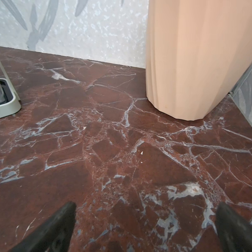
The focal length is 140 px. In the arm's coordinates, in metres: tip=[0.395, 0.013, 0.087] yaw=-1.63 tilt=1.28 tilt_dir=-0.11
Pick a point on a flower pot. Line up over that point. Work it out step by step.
Flower pot: at (198, 59)
Going straight down, the gripper lands at: (133, 236)
Error right in the picture ≈ 0.067 m
Error up in the picture ≈ 0.162 m
Picture right, in the arm's axes = (cos(yaw), sin(yaw)) = (cos(-1.63), sin(-1.63)) = (-0.059, -0.998)
Picture up, in the arm's axes = (-sin(yaw), cos(yaw)) = (0.998, -0.059)
Move = error right × picture right + error up × picture up = 0.067 × (-0.059, -0.998) + 0.162 × (0.998, -0.059) = (0.158, -0.076) m
Target = tip + move = (0.395, 0.013) + (0.158, -0.076) = (0.553, -0.063) m
Length of the move = √(0.158² + (-0.076)²) = 0.175 m
Lined up already (within 0.02 m)? 0.175 ≥ 0.02, so no
